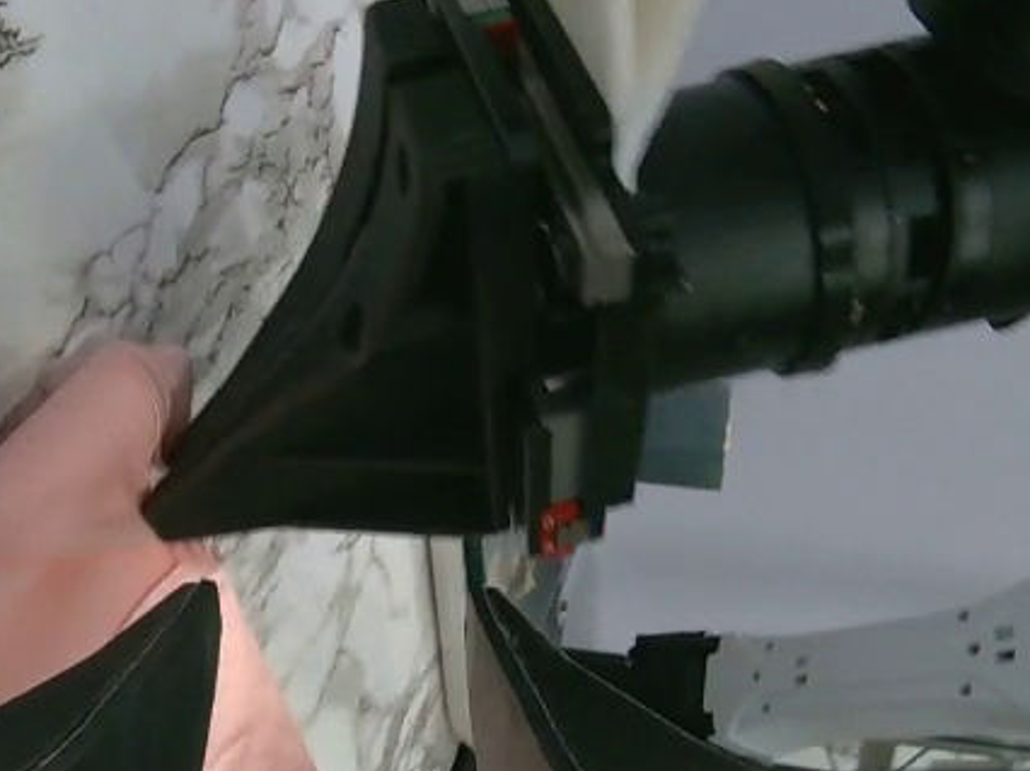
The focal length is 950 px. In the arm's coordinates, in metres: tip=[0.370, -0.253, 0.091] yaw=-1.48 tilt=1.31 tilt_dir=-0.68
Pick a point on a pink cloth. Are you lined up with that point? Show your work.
Pink cloth: at (32, 561)
Spot straight below the gripper: (13, 578)
Offset right in the picture ≈ 0.005 m
Offset up in the picture ≈ 0.003 m
Picture right, in the arm's axes = (cos(yaw), sin(yaw)) = (cos(-1.48), sin(-1.48)) = (0.091, -0.996)
Picture up, in the arm's axes = (-sin(yaw), cos(yaw)) = (0.996, 0.091)
Move = offset right × picture right + offset up × picture up = 0.005 × (0.091, -0.996) + 0.003 × (0.996, 0.091) = (0.003, -0.005) m
New position = tip + move = (0.370, -0.253) + (0.003, -0.005) = (0.373, -0.258) m
Length of the move = √(0.003² + (-0.005)²) = 0.006 m
Lined up (within 0.02 m)? 0.006 < 0.02, so yes
